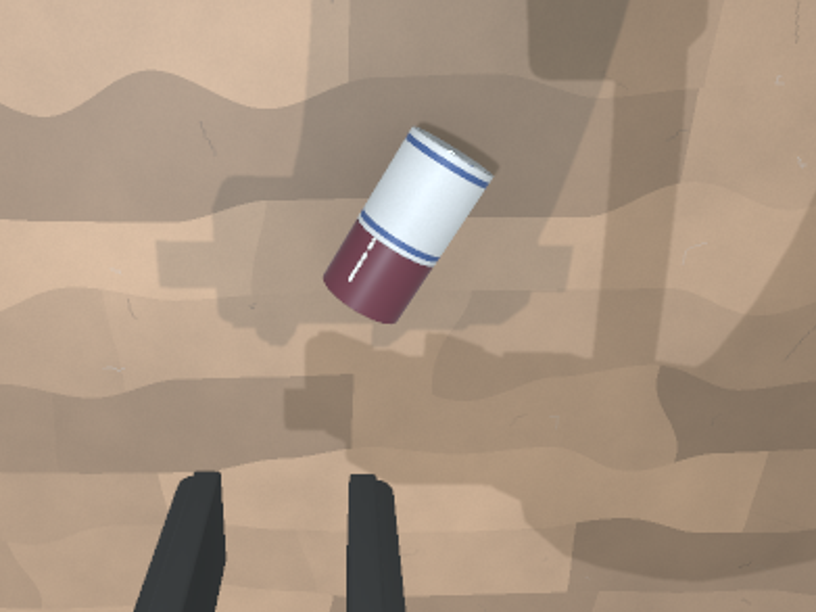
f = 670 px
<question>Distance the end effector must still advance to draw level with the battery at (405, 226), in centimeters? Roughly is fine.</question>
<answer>Roughly 6cm.</answer>
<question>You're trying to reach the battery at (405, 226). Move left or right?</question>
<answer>Right.</answer>
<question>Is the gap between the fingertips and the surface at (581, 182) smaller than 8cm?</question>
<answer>no</answer>
